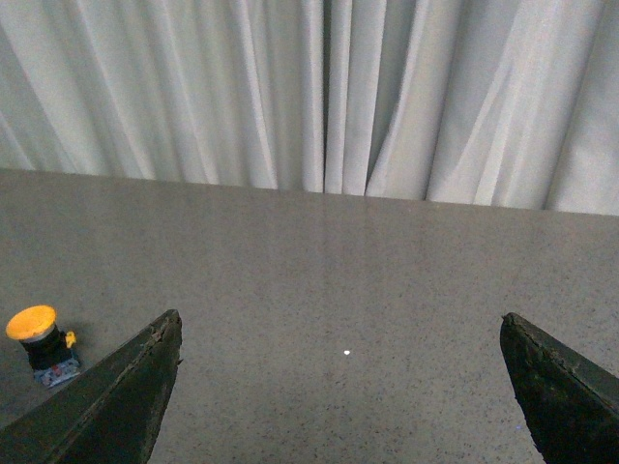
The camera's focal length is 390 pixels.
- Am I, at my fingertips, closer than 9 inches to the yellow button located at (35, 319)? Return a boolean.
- false
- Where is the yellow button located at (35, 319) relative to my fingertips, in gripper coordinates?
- 9.9 inches to the left, 6.4 inches down, 7.0 inches forward
